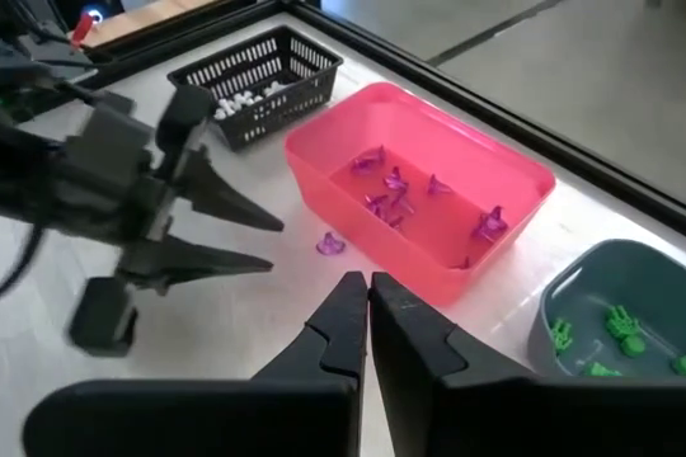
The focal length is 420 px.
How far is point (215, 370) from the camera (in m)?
0.29
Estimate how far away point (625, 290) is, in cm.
28.5
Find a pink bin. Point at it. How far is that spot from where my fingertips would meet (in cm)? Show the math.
Where the fingertips would meet: pixel (375, 298), depth ≈ 10.9 cm
Pink bin: pixel (471, 131), depth ≈ 33.7 cm
Ahead = object depth − fingertip depth = 33.7 − 10.9 = 22.8 cm
Right of the fingertips ≈ 10.1 cm
Down from the fingertips ≈ -9.7 cm
Total distance = √(ahead² + right² + down²) = √(22.8² + 10.1² + (-9.7)²) = 26.8 cm
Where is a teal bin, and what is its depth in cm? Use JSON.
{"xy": [579, 269], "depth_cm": 27.1}
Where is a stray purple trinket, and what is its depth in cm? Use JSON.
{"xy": [332, 245], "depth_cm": 35.0}
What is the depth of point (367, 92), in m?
0.38
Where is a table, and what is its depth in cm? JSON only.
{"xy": [212, 362], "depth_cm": 29.1}
